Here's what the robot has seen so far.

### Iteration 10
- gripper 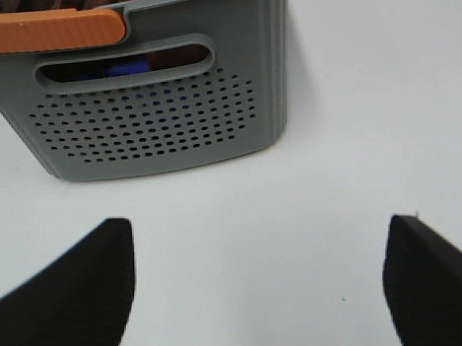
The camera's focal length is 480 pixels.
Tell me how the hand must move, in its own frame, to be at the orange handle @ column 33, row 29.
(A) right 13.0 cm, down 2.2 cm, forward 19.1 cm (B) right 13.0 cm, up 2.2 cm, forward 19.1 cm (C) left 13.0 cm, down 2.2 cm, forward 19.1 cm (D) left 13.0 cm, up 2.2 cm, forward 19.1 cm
D

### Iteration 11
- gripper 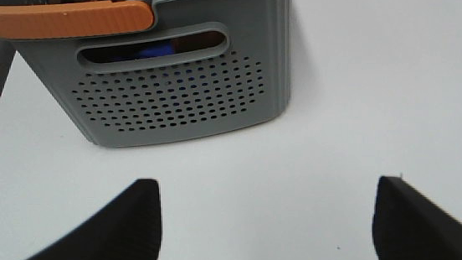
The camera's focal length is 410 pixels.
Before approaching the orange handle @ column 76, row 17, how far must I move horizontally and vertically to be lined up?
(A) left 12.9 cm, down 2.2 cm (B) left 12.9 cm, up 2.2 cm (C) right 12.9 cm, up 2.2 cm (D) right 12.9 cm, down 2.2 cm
B
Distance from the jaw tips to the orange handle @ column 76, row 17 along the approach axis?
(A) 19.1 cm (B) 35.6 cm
A
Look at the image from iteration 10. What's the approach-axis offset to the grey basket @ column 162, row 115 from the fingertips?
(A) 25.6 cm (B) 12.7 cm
A
